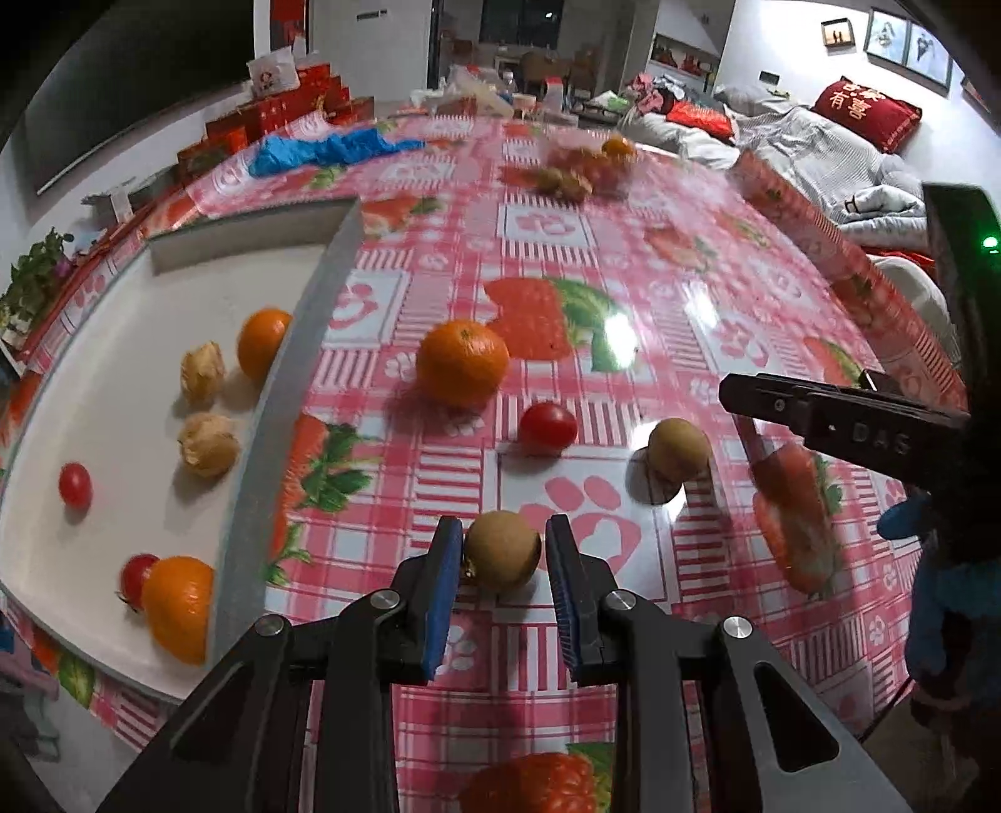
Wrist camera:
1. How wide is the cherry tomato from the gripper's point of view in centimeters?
I'd estimate 2.4 cm.
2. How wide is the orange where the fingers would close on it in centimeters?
I'd estimate 3.6 cm.
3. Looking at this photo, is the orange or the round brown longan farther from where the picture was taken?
The orange is more distant.
